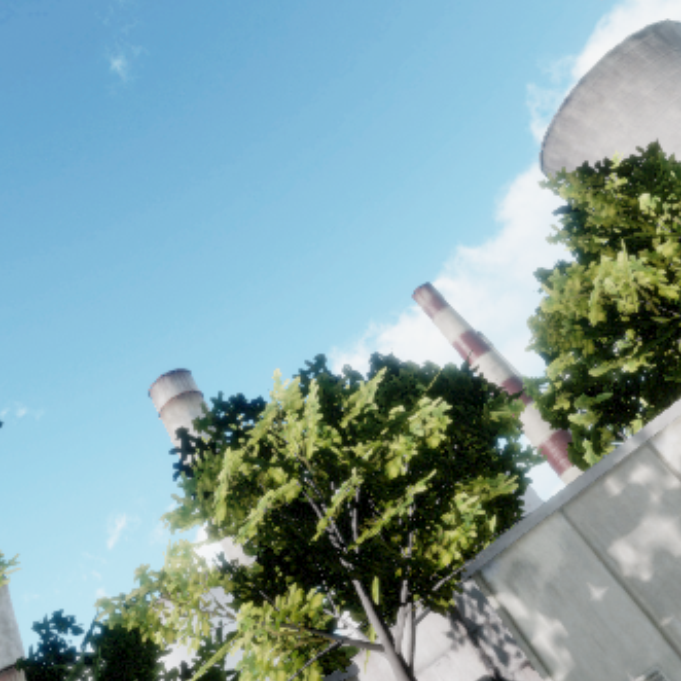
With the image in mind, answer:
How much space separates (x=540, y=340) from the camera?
55.6 ft

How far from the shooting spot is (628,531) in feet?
36.9

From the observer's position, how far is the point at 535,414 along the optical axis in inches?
3105

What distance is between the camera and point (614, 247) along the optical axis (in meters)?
18.0

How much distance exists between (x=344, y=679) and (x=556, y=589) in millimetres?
4778

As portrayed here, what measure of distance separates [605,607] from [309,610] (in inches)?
192

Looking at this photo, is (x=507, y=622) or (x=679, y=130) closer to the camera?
(x=507, y=622)

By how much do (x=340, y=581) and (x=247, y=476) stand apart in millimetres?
3739

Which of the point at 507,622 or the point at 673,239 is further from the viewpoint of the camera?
the point at 673,239

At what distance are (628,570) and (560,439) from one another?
69.2 metres

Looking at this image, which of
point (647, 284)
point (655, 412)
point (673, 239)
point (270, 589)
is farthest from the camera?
point (655, 412)

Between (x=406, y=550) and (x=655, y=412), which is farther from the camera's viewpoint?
(x=655, y=412)

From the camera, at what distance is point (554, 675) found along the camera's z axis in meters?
11.3

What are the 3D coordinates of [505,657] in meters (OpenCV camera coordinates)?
(3.19, 6.23, 15.10)

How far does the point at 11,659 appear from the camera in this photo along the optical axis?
78.9m

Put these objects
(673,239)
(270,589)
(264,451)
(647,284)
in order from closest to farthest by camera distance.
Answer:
(264,451) → (270,589) → (647,284) → (673,239)

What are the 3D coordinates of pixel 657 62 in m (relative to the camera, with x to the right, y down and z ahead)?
(37.53, -33.92, 79.38)

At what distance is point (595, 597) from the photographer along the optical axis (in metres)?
11.2

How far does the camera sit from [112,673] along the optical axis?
21349 millimetres

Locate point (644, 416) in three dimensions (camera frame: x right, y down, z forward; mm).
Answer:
(7597, 1697, 18321)

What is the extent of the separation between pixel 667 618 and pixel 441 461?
3699mm

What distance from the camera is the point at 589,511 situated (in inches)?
452

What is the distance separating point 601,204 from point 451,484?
307 inches
